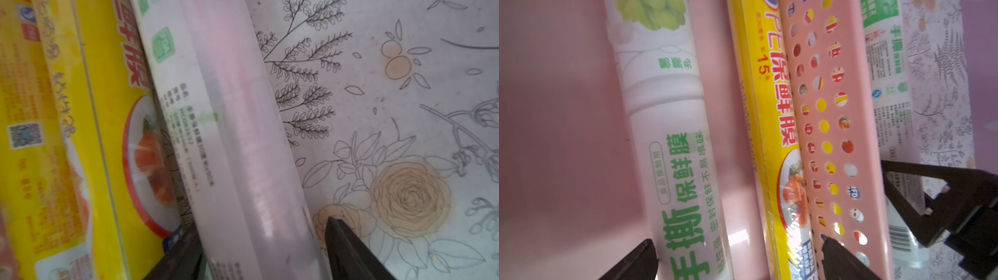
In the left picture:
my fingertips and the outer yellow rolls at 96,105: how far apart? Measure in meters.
0.097
